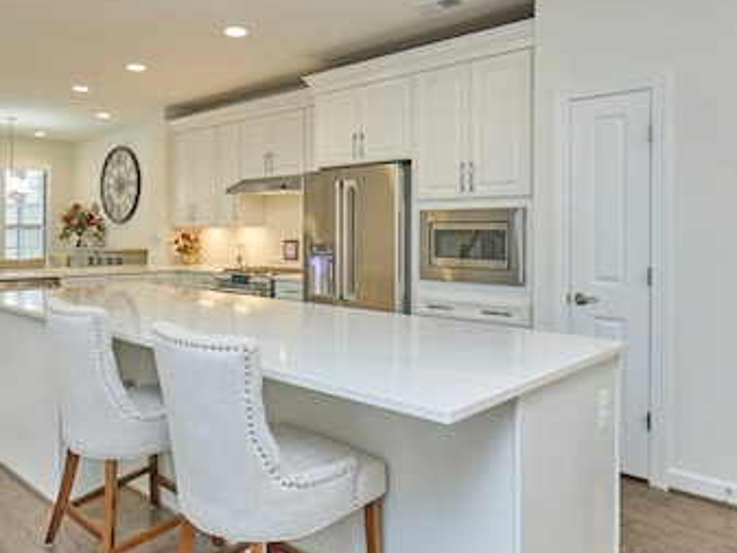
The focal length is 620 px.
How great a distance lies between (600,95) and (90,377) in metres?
2.82

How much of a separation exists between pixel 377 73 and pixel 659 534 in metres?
3.11

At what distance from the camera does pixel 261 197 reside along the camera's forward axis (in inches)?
244

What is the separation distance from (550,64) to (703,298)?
1.42 m

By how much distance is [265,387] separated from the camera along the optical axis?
232 cm

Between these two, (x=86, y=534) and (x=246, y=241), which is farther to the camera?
(x=246, y=241)

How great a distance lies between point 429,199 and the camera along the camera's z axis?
4155 millimetres

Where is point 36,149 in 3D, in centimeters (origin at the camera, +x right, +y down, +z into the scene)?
(-489, -186, 846)

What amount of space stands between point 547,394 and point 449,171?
96.7 inches

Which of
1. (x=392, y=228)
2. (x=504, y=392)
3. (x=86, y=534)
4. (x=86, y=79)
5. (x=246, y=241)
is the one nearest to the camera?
(x=504, y=392)

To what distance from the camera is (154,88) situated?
5.57 meters

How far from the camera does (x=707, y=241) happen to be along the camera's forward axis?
317 centimetres

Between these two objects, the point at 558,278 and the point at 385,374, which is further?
the point at 558,278

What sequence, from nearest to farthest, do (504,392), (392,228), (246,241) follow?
(504,392) < (392,228) < (246,241)

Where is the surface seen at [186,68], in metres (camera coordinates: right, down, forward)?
(-1.52, -1.74, 4.95)

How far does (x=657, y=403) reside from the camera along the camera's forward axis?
333cm

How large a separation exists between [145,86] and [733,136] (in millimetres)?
4562

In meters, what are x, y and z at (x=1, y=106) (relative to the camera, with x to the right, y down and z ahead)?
(-3.95, -1.83, 6.11)

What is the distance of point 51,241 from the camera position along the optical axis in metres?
8.79

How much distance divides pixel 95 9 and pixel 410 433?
3.14 meters

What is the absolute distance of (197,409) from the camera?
1.59 m

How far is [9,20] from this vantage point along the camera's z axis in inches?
141

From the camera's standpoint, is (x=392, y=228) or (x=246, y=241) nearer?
(x=392, y=228)
